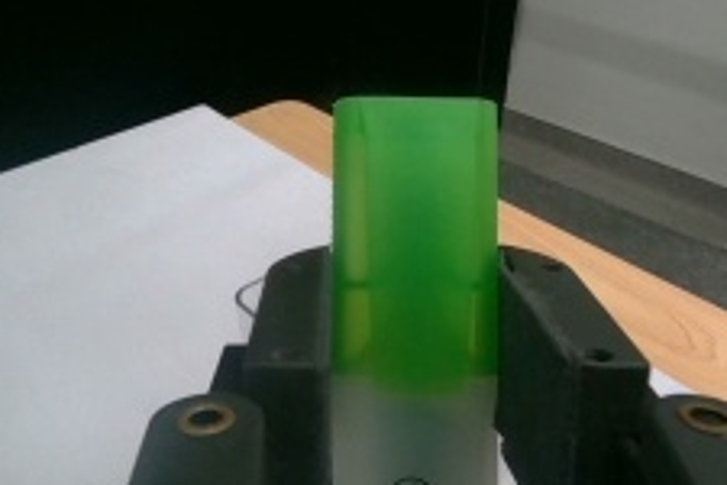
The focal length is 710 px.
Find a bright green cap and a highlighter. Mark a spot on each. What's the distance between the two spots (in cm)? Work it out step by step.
Bright green cap: pixel (415, 263), depth ≈ 9.3 cm
Highlighter: pixel (411, 386), depth ≈ 9.3 cm
Offset across the image ≈ 1.6 cm
Depth offset = 9.3 − 9.3 = 0.0 cm
Straight-line distance = √(offset across the image² + depth offset²) = √(1.6² + 0.0²) = 1.6 cm
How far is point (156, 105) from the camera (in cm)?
117.4
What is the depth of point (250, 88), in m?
1.314
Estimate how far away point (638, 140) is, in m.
1.872
